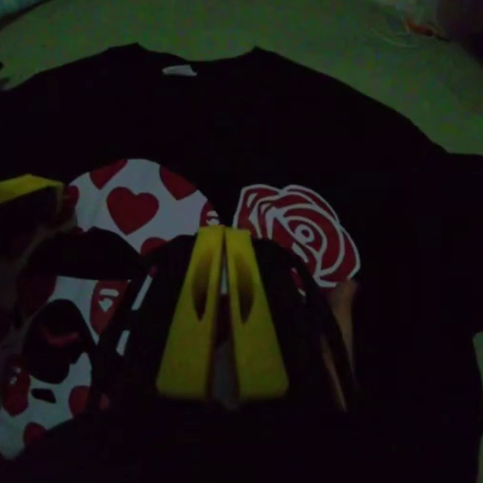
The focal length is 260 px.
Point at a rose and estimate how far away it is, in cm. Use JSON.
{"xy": [299, 232], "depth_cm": 24.2}
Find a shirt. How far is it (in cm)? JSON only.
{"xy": [420, 223], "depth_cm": 24.5}
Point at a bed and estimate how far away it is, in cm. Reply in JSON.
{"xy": [249, 8], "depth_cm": 54.1}
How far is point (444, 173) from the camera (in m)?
0.279
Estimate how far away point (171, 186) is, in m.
0.258
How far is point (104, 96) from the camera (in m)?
0.306
